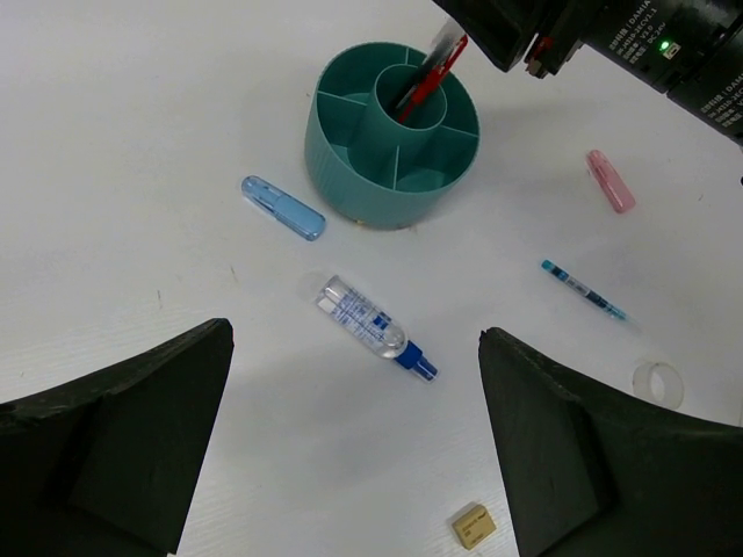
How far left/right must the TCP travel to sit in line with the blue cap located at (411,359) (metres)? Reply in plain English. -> Lining my fingers up with the blue cap located at (411,359) takes a sideways move of 0.041 metres to the right.
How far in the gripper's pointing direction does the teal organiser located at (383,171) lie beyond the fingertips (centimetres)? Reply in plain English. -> Measured along the approach axis, the fingertips are short of the teal organiser located at (383,171) by 24.8 centimetres.
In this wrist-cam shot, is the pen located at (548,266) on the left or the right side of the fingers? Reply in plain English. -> For alignment with the pen located at (548,266), the direction of travel is right.
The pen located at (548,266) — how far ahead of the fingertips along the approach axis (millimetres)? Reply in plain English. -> For the fingertips to be even with the pen located at (548,266), the arm must advance 251 millimetres.
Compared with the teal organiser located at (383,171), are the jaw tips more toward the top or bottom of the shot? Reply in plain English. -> The jaw tips are closer to the bottom edge than the teal organiser located at (383,171).
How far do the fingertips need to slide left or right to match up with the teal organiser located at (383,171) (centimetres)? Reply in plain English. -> The side-to-side move that centers the gripper on the teal organiser located at (383,171) is 1.5 centimetres to the right.
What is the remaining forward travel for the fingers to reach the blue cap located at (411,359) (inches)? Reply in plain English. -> Measured along the approach axis, the fingertips are short of the blue cap located at (411,359) by 4.9 inches.
